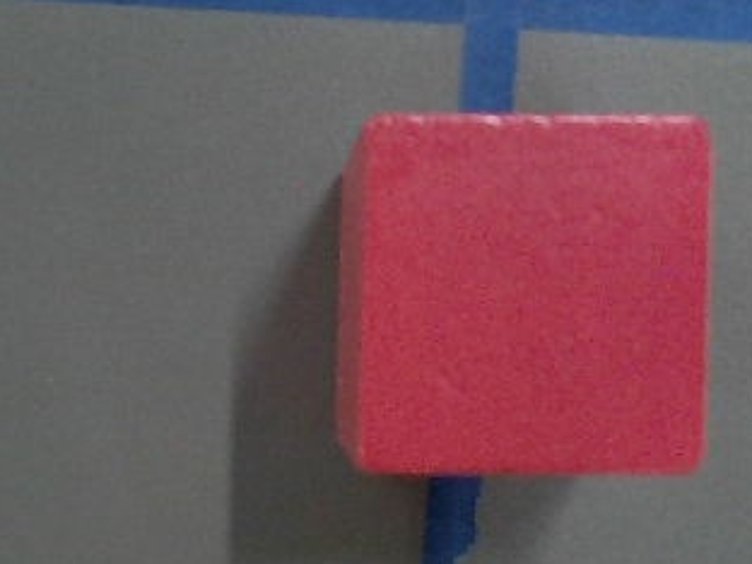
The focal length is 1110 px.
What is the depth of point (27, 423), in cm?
21.0
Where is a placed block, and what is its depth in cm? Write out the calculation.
Position in the image: (524, 292)
Edges: (521, 473), (527, 114)
Size in the image = sqrt((527 - 521)^2 + (473 - 114)^2) = 359 px
Physical size ≈ 5.1 cm
Depth = focal length * physical size / size in the image = 1110 * 5.1 / 359 = 15.8 cm
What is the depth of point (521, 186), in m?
0.157
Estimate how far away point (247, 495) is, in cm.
20.9
